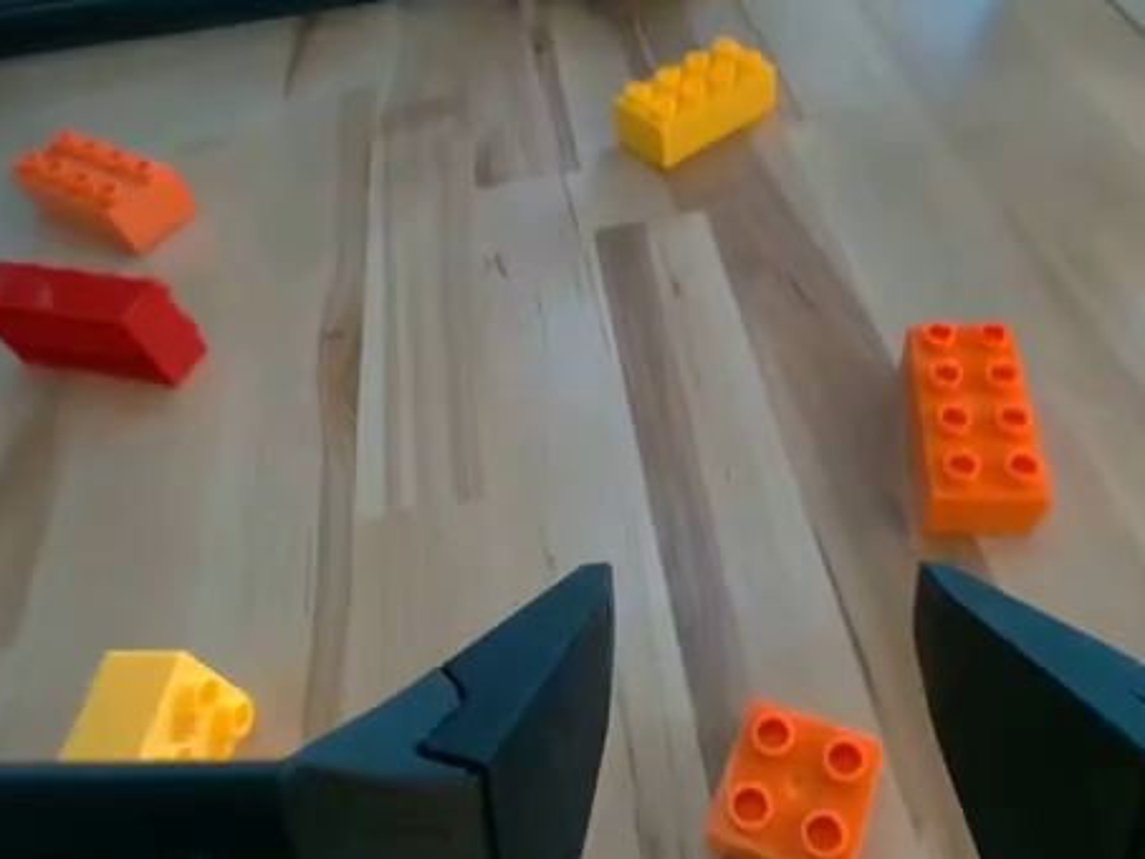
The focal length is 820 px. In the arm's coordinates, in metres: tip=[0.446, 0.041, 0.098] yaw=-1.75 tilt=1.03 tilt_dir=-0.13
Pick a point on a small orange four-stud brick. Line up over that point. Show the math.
Small orange four-stud brick: at (794, 794)
Going straight down, the gripper lands at: (775, 788)
Gap right in the picture: about 0.004 m
Gap up in the picture: about -0.001 m
Picture right, in the arm's axes = (cos(yaw), sin(yaw)) = (cos(-1.75), sin(-1.75)) = (-0.178, -0.984)
Picture up, in the arm's axes = (-sin(yaw), cos(yaw)) = (0.984, -0.178)
Move = gap right * picture right + gap up * picture up = 0.004 * (-0.178, -0.984) + (-0.001) * (0.984, -0.178) = (-0.002, -0.004) m
Target = tip + move = (0.446, 0.041) + (-0.002, -0.004) = (0.444, 0.037) m
Length of the move = sqrt((-0.002)^2 + (-0.004)^2) = 0.004 m
Lined up to begin with (within 0.02 m)? 0.004 < 0.02, so yes
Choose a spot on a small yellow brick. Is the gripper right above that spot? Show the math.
Small yellow brick: at (160, 703)
Going straight down, the gripper lands at: (775, 788)
Gap right in the picture: about -0.136 m
Gap up in the picture: about 0.016 m
Picture right, in the arm's axes = (cos(yaw), sin(yaw)) = (cos(-1.75), sin(-1.75)) = (-0.178, -0.984)
Picture up, in the arm's axes = (-sin(yaw), cos(yaw)) = (0.984, -0.178)
Move = gap right * picture right + gap up * picture up = -0.136 * (-0.178, -0.984) + 0.016 * (0.984, -0.178) = (0.040, 0.131) m
Target = tip + move = (0.446, 0.041) + (0.040, 0.131) = (0.486, 0.172) m
Length of the move = sqrt(0.040^2 + 0.131^2) = 0.137 m
Lined up (within 0.02 m)? 0.137 >= 0.02, so no
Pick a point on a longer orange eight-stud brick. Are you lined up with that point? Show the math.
Longer orange eight-stud brick: at (979, 423)
Going straight down, the gripper lands at: (775, 788)
Gap right in the picture: about 0.063 m
Gap up in the picture: about 0.098 m
Picture right, in the arm's axes = (cos(yaw), sin(yaw)) = (cos(-1.75), sin(-1.75)) = (-0.178, -0.984)
Picture up, in the arm's axes = (-sin(yaw), cos(yaw)) = (0.984, -0.178)
Move = gap right * picture right + gap up * picture up = 0.063 * (-0.178, -0.984) + 0.098 * (0.984, -0.178) = (0.085, -0.079) m
Target = tip + move = (0.446, 0.041) + (0.085, -0.079) = (0.531, -0.038) m
Length of the move = sqrt(0.085^2 + (-0.079)^2) = 0.116 m
Lined up (within 0.02 m)? 0.116 >= 0.02, so no
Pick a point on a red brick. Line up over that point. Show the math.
Red brick: at (84, 322)
Going straight down, the gripper lands at: (775, 788)
Gap right in the picture: about -0.211 m
Gap up in the picture: about 0.140 m
Picture right, in the arm's axes = (cos(yaw), sin(yaw)) = (cos(-1.75), sin(-1.75)) = (-0.178, -0.984)
Picture up, in the arm's axes = (-sin(yaw), cos(yaw)) = (0.984, -0.178)
Move = gap right * picture right + gap up * picture up = -0.211 * (-0.178, -0.984) + 0.140 * (0.984, -0.178) = (0.175, 0.183) m
Target = tip + move = (0.446, 0.041) + (0.175, 0.183) = (0.621, 0.224) m
Length of the move = sqrt(0.175^2 + 0.183^2) = 0.253 m
Lined up to begin with (within 0.02 m)? 0.253 >= 0.02, so no
